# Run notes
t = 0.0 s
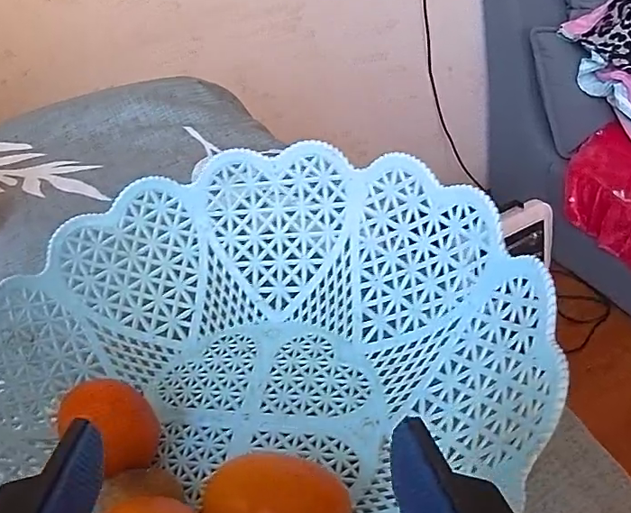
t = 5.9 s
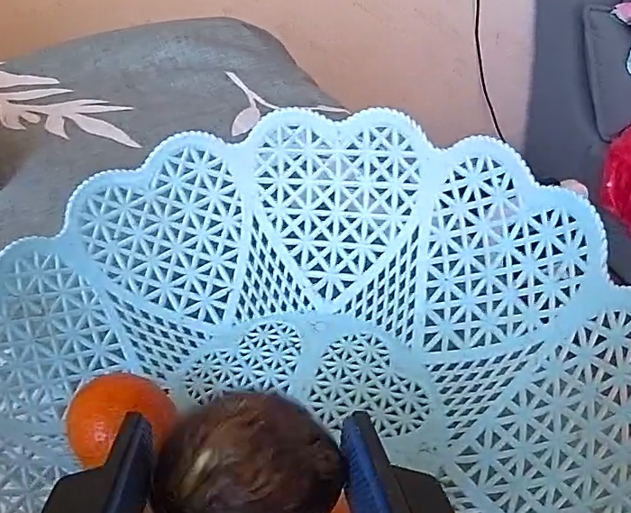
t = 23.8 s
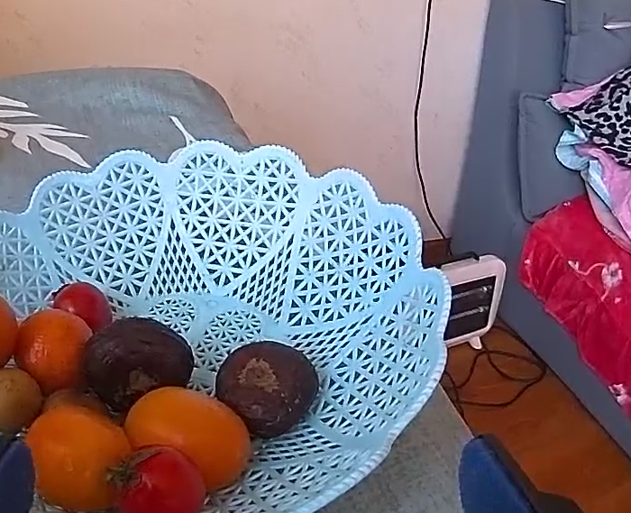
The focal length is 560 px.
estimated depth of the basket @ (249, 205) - 11 inches
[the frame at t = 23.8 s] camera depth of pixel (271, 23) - 47 inches
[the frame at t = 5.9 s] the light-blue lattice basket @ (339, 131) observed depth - 8 inches
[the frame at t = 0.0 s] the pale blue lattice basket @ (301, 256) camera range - 10 inches
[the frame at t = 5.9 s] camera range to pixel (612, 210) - 48 inches
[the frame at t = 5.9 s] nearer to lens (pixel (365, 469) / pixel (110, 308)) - pixel (365, 469)
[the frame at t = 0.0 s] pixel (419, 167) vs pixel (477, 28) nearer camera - pixel (419, 167)
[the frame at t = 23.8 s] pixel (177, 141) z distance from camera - 18 inches
